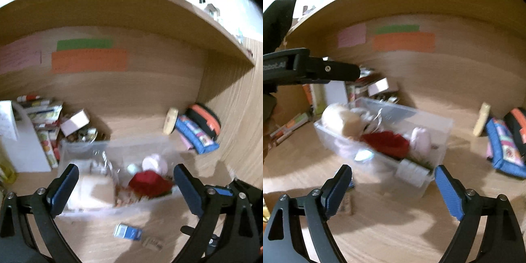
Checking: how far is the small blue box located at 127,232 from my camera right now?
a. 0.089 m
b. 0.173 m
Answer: b
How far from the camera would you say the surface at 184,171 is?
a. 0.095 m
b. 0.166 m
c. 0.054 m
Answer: a
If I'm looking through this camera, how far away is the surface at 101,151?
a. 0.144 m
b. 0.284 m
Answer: b
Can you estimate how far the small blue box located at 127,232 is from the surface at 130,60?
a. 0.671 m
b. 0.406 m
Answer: b
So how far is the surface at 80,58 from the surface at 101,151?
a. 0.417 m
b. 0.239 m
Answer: b
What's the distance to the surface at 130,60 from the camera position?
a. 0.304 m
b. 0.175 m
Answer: a
